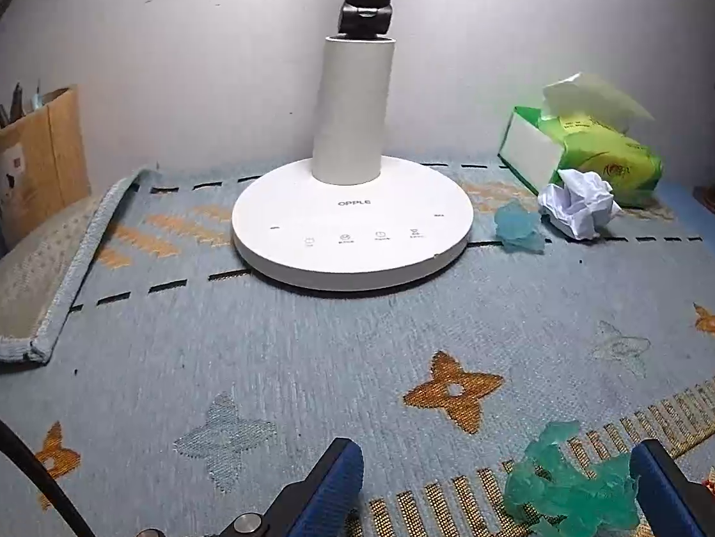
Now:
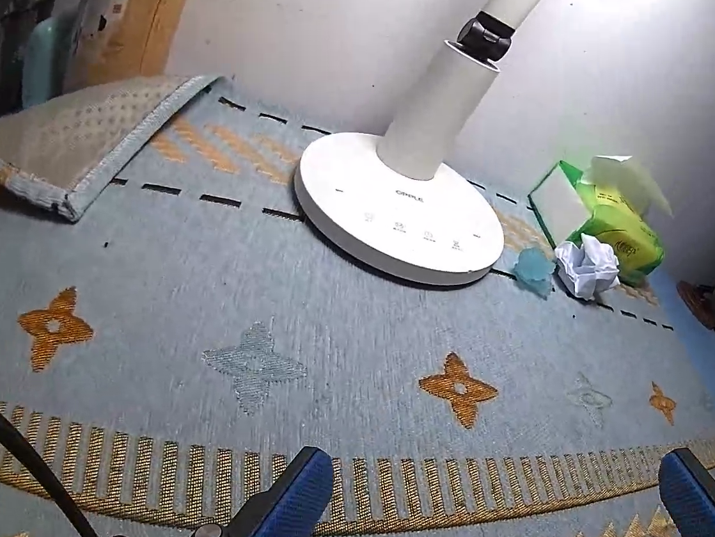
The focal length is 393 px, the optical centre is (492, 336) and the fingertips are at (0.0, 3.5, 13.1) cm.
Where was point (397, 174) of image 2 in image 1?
[338, 186]
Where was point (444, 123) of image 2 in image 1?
[363, 116]
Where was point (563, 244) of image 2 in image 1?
[545, 189]
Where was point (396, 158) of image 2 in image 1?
[331, 171]
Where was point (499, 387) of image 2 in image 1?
[504, 372]
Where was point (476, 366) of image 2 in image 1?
[471, 357]
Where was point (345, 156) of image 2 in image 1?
[278, 191]
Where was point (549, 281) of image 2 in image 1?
[540, 233]
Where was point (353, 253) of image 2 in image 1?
[306, 285]
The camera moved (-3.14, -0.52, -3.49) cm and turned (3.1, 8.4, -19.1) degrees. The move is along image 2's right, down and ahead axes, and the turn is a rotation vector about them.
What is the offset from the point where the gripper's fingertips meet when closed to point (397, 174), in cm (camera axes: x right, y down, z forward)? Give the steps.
In image 1: (338, 186)
Lens distortion: large, but it mostly cancels out here
Without the rotation = (338, 186) rotated by (-3.1, -8.4, 19.1) degrees = (331, 148)
Parallax in x = 331 - 397 = -66 px
Pixels from centre = 331 - 492 = -161 px
Depth = (focal length * move right - pixels from centre * move ahead) / parallax = (393 * (-3.14) - (-161) * (-3.49)) / (-66) = (-1234.02 - 561.89) / (-66) = -1795.91 / (-66) = 27.2 cm
Right of the camera ≈ -7.1 cm
Down from the camera ≈ -12.1 cm
Offset = (right, down, depth) - fingertips = (-7.1, -12.1, 27.2) - (0.0, 3.5, 13.1) = (-7.1, -15.6, 14.1) cm
Would closing now pinch that exact spot? no
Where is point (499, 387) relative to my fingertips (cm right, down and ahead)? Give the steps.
In image 1: (504, 372)
Lens distortion: small
Without the rotation = (504, 372) rotated by (-3.1, -8.4, 19.1) degrees = (431, 386)
Parallax in x = 431 - 499 = -68 px
Pixels from centre = 431 - 492 = -61 px
Depth = (focal length * move right - pixels from centre * move ahead) / parallax = (393 * (-3.14) - (-61) * (-3.49)) / (-68) = (-1234.02 - 212.89) / (-68) = -1446.91 / (-68) = 21.3 cm
Right of the camera = (x - centre x) * depth / focal length = (499 - 492) * 21.3 / 393 = 0.4 cm
Down from the camera = (y - centre y) * depth / focal length = (387 - 336) * 21.3 / 393 = 2.8 cm
Offset = (right, down, depth) - fingertips = (0.4, 2.8, 21.3) - (0.0, 3.5, 13.1) = (0.4, -0.7, 8.2) cm
Would closing now pinch that exact spot? no
